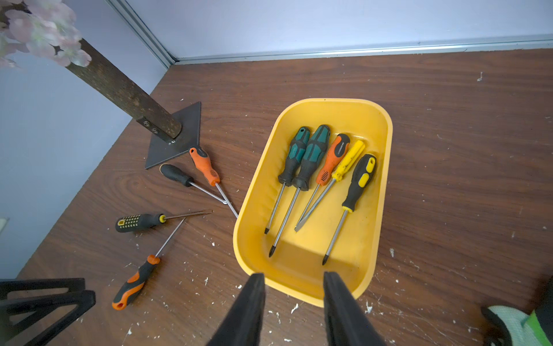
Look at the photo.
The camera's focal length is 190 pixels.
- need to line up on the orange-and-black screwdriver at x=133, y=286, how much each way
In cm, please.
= left: 25.3, down: 20.3
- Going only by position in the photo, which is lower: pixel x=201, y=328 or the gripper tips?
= pixel x=201, y=328
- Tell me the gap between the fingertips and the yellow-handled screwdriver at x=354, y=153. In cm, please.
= 23.6
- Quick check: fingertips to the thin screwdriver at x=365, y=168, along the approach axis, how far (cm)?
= 18.6
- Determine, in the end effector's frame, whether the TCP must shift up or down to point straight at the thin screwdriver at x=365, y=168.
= down
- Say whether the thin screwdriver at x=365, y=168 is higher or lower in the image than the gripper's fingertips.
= higher
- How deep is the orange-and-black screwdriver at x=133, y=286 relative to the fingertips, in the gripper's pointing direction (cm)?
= 14.0
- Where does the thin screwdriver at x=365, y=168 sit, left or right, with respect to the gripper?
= right
